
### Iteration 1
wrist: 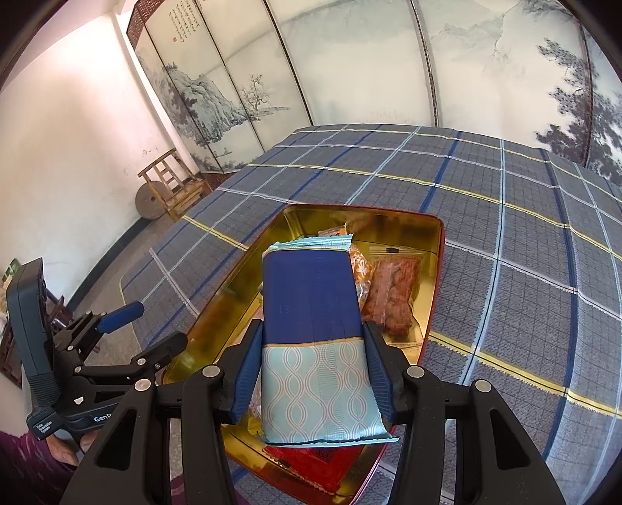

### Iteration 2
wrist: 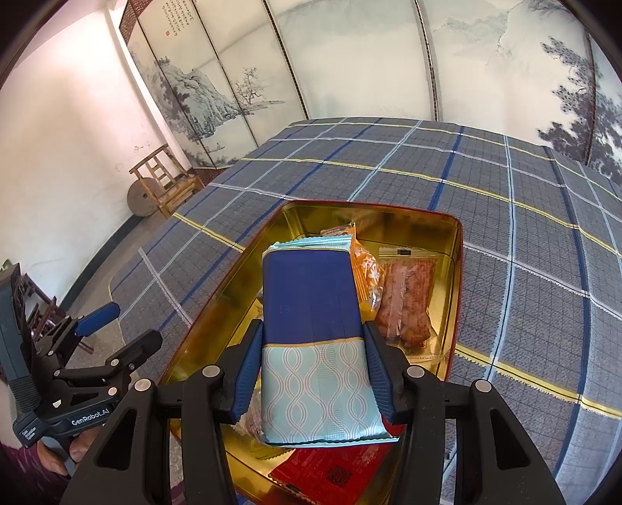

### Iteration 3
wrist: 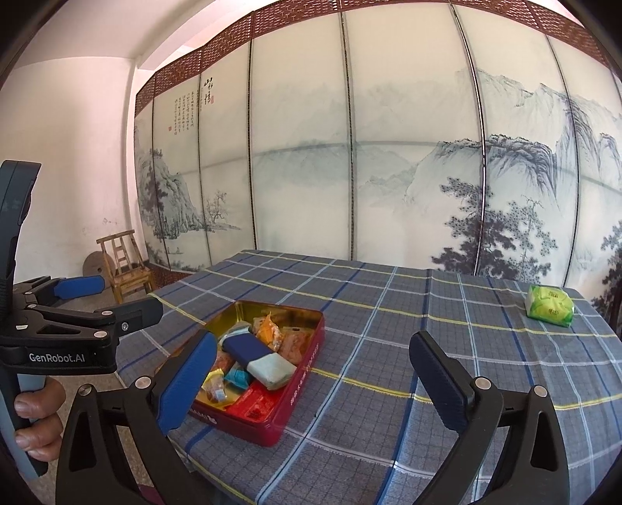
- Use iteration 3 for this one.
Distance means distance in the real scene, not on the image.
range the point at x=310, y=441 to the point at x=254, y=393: 9.3 centimetres
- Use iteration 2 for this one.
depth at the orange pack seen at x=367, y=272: 16.5 centimetres
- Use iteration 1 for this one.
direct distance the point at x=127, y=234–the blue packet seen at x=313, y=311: 320.3 centimetres
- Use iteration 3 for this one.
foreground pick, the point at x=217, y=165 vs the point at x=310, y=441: the point at x=310, y=441
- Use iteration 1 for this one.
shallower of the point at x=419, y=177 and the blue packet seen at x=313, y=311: the blue packet seen at x=313, y=311
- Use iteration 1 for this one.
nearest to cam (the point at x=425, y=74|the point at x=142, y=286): the point at x=142, y=286
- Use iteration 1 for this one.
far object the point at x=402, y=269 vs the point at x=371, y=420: the point at x=402, y=269
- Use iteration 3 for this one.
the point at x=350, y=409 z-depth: 25.3 centimetres
